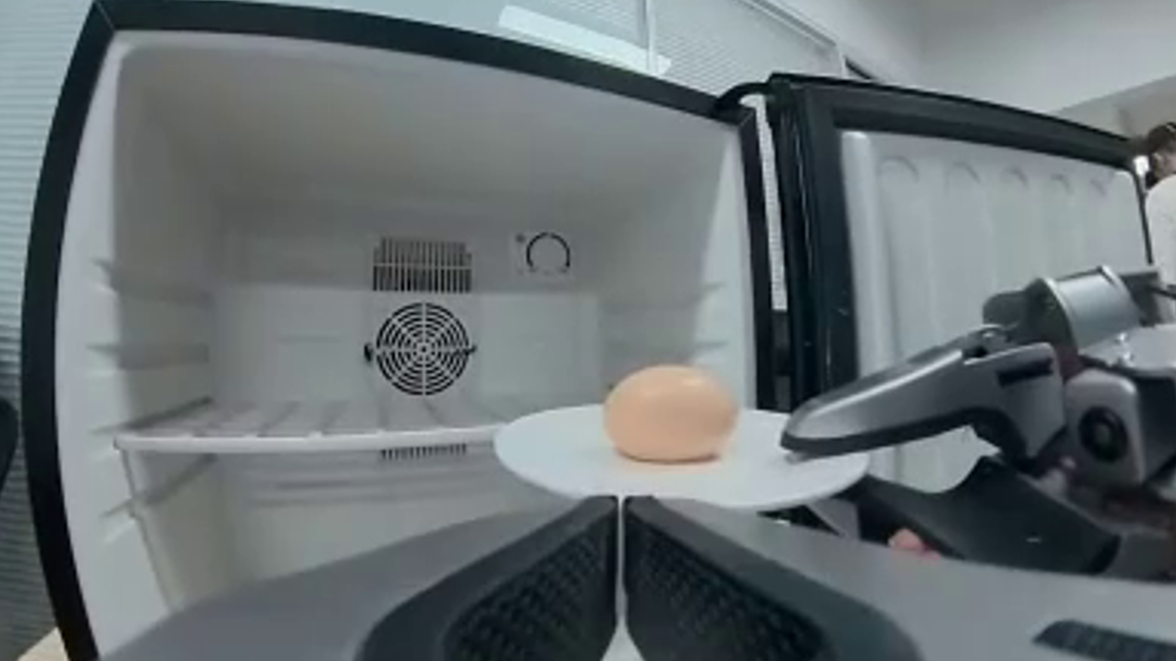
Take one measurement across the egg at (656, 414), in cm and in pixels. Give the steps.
Physical span ≈ 5.6 cm
Edges: (604, 414), (736, 414)
Span in pixels = 736 − 604 = 132 px
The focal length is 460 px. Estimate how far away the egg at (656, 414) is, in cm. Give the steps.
Distance = focal length × physical span / span in pixels = 460 × 5.6 / 132 = 19.5 cm
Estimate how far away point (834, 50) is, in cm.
191.6
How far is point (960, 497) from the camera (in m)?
0.143
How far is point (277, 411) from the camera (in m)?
0.307
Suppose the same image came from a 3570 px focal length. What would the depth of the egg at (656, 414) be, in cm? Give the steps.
Distance = focal length × physical span / span in pixels = 3570 × 5.6 / 132 = 151.5 cm
